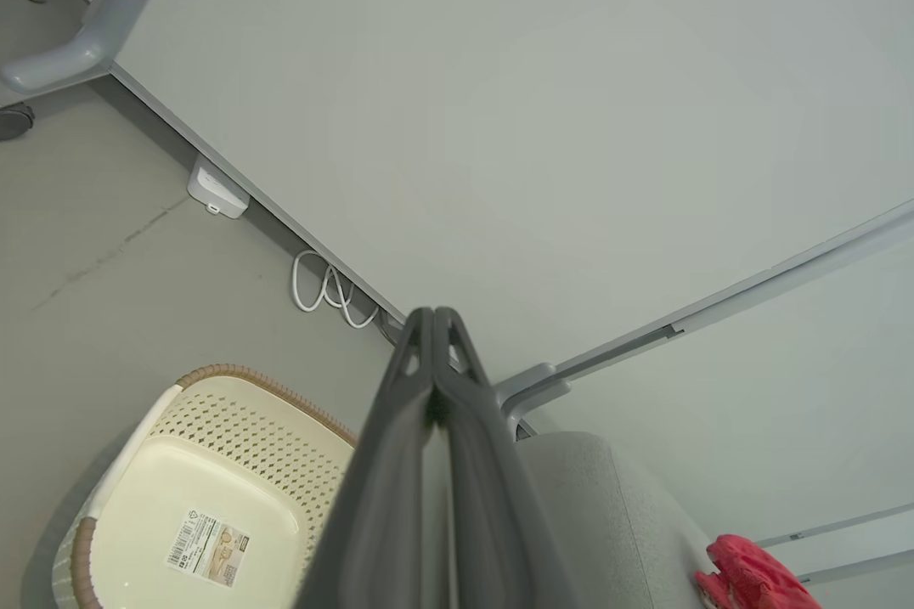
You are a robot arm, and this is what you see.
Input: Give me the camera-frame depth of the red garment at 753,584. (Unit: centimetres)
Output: roughly 48.3 centimetres
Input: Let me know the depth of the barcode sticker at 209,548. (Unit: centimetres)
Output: roughly 43.7 centimetres
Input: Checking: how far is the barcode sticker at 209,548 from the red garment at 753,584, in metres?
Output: roughly 0.643 metres
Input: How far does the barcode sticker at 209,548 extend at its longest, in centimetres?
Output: roughly 7.6 centimetres
